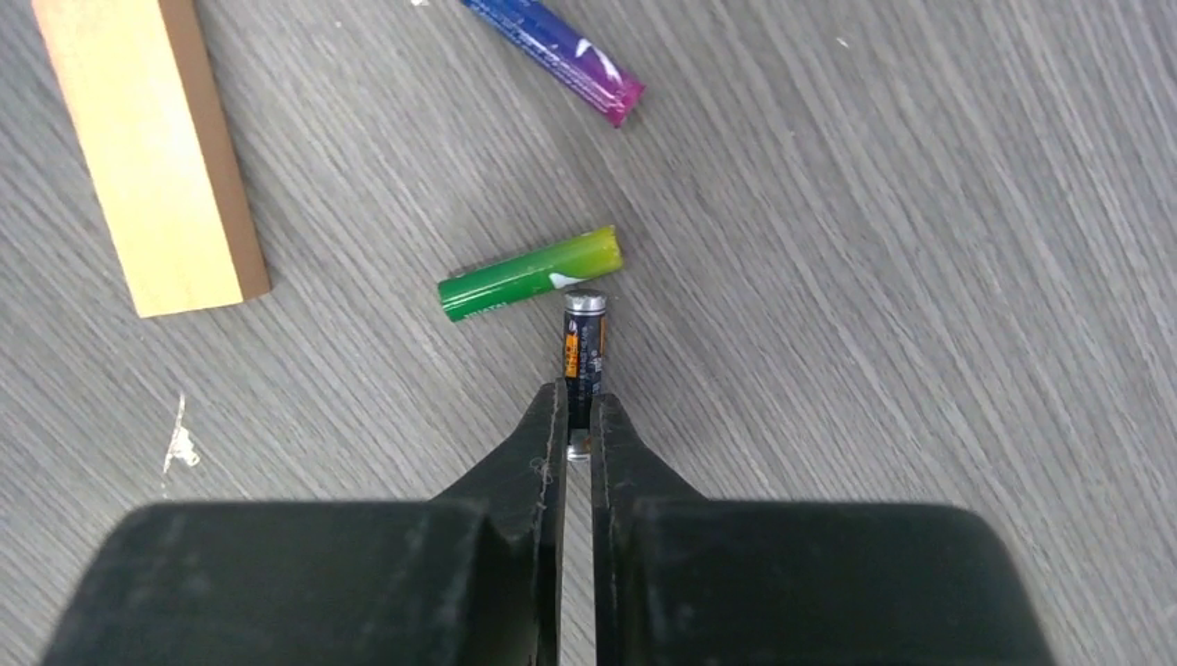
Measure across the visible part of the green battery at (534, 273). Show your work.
Real size ≈ 4.3 cm
Opposite edges: (441, 304), (618, 246)
Size in pixels = sqrt((618 - 441)^2 + (304 - 246)^2) = 186 px
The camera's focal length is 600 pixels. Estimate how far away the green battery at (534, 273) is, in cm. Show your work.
Depth = focal length * real size / size in pixels = 600 * 4.3 / 186 = 13.9 cm
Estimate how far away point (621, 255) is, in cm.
14.6
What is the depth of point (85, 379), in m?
0.15
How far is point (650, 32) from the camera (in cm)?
13.3
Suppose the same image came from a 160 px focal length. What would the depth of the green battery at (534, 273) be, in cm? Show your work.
Depth = focal length * real size / size in pixels = 160 * 4.3 / 186 = 3.7 cm
